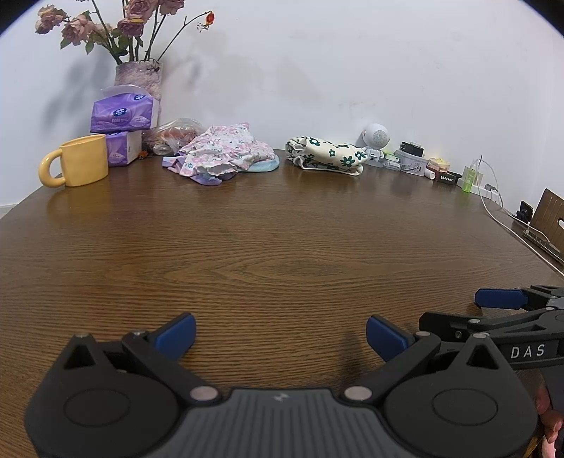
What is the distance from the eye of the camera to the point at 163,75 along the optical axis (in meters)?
0.55

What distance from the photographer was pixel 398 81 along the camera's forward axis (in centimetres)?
65.2

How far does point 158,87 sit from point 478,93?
112.2 centimetres

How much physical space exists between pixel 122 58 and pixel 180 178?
0.42 meters

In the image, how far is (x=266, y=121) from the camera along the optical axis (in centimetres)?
68.4

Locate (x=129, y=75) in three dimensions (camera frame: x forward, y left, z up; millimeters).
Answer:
(430, 359, 425)

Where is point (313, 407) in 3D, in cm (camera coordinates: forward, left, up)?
(5.7, -0.8, -3.7)

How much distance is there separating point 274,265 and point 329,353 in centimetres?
9.8

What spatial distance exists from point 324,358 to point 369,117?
0.80m

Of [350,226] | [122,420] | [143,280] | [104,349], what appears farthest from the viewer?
[350,226]

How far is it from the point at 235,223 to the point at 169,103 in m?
0.56

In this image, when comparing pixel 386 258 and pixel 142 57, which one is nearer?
pixel 386 258

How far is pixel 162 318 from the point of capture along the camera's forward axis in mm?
161

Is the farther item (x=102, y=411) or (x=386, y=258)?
(x=386, y=258)

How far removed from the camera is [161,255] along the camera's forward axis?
8.64 inches

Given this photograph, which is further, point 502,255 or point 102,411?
point 502,255

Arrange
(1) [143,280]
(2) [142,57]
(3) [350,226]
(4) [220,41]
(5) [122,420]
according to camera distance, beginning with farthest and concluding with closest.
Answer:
(4) [220,41] → (2) [142,57] → (3) [350,226] → (1) [143,280] → (5) [122,420]

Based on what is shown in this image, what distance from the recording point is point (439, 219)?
416 millimetres

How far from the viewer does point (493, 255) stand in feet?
1.07

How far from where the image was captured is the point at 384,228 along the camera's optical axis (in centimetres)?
33.4

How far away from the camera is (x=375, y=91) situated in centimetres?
66.7

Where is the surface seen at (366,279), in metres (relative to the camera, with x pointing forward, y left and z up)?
(0.230, -0.077, -0.022)

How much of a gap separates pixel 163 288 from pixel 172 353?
85 mm
